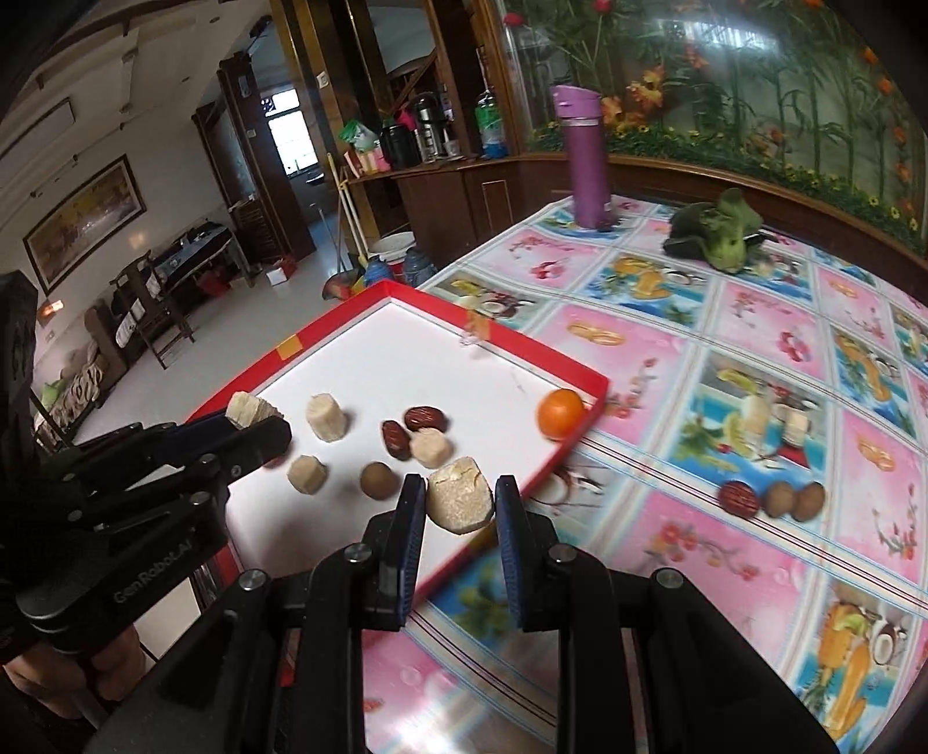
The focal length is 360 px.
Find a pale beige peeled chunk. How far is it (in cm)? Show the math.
Location: (459, 503)
Endpoints: (441, 468), (474, 530)
Apparent size = √((474 − 441)² + (530 − 468)²) = 70 px
Real size ≈ 2.4 cm
Distance = focal length × real size / apparent size = 360 × 2.4 / 70 = 12.3 cm
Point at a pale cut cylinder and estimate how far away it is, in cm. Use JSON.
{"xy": [326, 417], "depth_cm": 22.9}
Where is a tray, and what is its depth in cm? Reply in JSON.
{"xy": [388, 352], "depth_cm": 30.8}
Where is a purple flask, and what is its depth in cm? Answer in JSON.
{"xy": [578, 108], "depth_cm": 33.6}
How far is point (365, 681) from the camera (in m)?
0.13
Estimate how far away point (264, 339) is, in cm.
210.0
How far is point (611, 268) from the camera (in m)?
0.36
